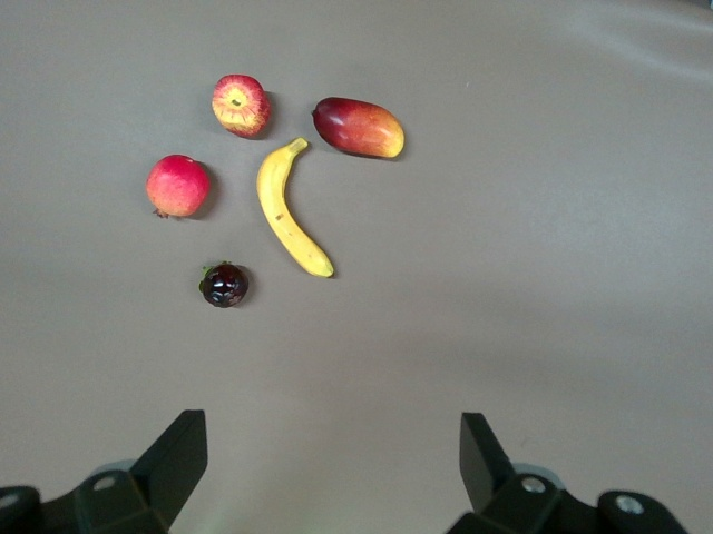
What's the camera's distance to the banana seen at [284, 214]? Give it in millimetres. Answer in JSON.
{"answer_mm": 570}
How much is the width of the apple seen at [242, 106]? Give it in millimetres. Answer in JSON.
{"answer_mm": 70}
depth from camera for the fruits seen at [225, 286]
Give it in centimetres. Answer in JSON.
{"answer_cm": 57.3}
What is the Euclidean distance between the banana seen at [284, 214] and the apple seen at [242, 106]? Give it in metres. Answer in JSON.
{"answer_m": 0.142}
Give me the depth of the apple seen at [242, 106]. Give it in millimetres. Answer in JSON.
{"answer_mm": 528}
